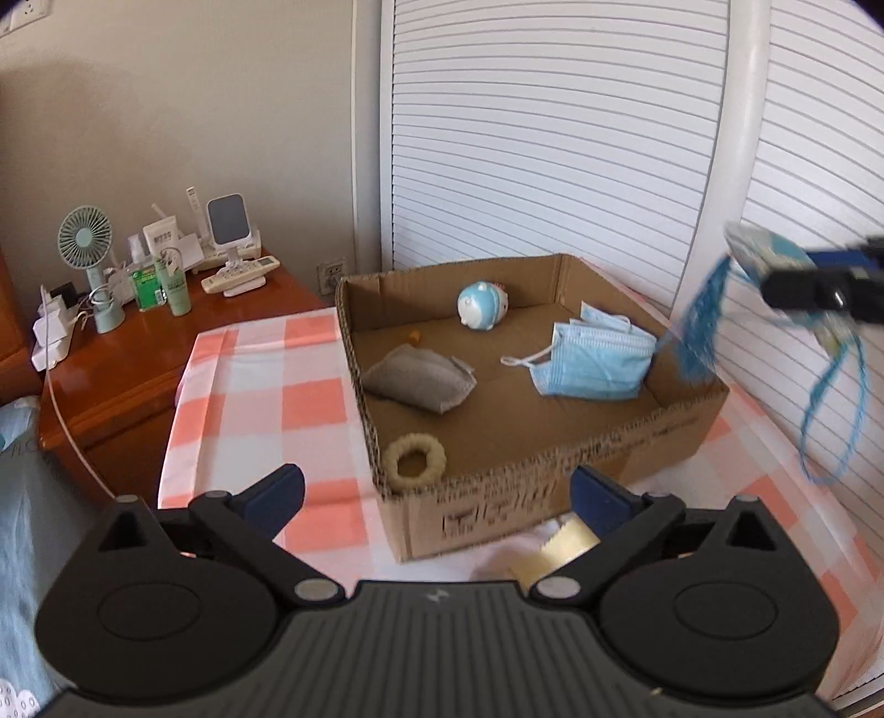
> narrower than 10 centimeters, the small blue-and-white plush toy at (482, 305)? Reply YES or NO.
YES.
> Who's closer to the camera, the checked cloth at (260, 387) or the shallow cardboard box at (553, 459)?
Going with the shallow cardboard box.
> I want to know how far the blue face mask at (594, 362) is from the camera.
I'd say 32.0 centimeters.
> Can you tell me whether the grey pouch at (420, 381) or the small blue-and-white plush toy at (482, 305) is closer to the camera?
Going with the grey pouch.
